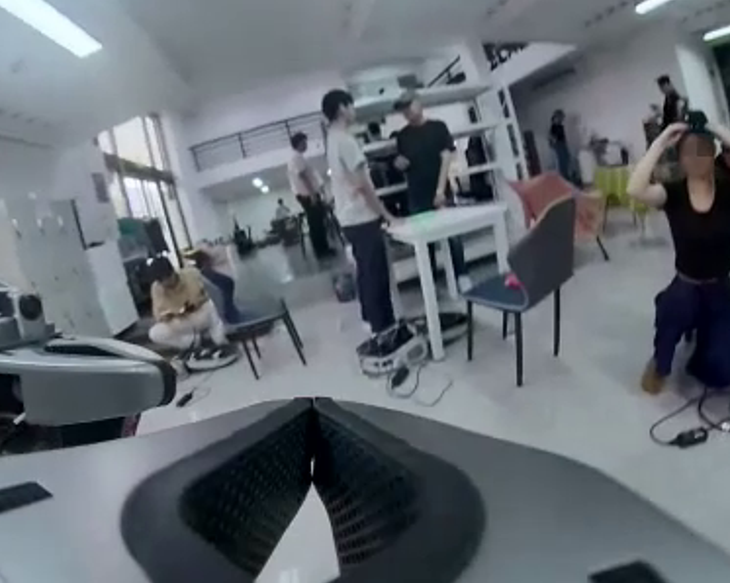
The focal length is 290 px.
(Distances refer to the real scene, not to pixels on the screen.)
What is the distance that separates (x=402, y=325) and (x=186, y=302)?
1.66m

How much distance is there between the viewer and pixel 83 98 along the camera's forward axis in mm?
1620

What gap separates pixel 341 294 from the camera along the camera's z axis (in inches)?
119.11

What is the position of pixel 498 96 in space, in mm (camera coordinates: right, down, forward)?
(1572, -2105, 2831)

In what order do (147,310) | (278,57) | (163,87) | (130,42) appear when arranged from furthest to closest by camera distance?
(147,310), (278,57), (163,87), (130,42)

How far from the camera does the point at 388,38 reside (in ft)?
8.92

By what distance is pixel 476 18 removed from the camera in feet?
8.59

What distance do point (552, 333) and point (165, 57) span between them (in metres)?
3.56

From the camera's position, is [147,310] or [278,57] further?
[147,310]

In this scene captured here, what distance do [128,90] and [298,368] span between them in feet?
9.77

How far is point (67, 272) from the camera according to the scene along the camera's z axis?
187.8cm

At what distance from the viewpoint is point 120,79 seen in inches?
64.54

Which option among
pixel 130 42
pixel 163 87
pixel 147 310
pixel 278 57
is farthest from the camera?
pixel 147 310

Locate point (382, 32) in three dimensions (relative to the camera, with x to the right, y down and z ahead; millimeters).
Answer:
(313, -2876, 2617)

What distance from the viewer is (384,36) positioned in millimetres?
2687

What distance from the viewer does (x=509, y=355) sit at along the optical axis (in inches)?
62.04

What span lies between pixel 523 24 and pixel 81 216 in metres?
5.67

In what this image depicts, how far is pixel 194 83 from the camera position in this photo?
243.2 centimetres

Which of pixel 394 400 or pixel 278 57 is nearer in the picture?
pixel 394 400

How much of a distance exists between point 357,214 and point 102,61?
2.40 meters

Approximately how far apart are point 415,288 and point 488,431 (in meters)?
1.82

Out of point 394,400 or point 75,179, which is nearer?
point 394,400

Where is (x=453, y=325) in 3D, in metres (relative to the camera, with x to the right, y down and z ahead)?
(0.543, 0.215, 1.846)
